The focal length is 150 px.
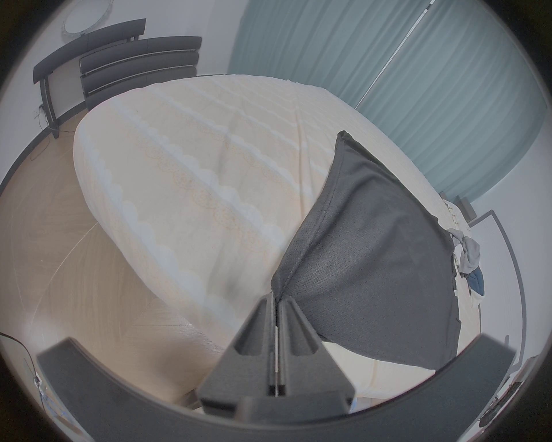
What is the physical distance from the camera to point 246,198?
0.472 feet

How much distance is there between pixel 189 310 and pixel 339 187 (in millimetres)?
216

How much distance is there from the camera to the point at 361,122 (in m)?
0.662

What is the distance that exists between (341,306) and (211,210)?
147 mm

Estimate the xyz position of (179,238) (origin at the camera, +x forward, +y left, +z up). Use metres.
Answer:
(0.106, 0.076, -0.014)

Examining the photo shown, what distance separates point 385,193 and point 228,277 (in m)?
0.303

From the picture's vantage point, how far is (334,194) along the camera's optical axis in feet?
0.587

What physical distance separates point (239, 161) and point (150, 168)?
0.097 metres

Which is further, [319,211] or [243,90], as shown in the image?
[243,90]

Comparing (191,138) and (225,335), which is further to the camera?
(191,138)

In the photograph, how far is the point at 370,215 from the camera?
19.0 cm

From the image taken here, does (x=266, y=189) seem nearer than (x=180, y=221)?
No

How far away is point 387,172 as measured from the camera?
30.2cm

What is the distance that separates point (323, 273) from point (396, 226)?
0.179 m

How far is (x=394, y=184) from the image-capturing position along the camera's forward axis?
0.967 ft

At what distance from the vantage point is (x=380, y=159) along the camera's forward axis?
407 mm

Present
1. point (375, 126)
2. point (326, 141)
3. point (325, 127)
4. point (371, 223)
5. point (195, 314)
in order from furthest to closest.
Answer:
point (375, 126) → point (325, 127) → point (326, 141) → point (371, 223) → point (195, 314)

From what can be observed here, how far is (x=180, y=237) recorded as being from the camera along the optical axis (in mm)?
106

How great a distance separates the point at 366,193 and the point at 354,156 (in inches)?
4.47

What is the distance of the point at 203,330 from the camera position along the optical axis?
0.103 metres

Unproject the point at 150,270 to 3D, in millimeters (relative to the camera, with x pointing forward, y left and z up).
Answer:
(97, 103, -41)

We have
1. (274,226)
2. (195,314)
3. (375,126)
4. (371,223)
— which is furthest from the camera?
(375,126)

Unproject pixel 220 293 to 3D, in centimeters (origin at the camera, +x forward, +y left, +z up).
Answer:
(10.0, 4.0, -5.4)
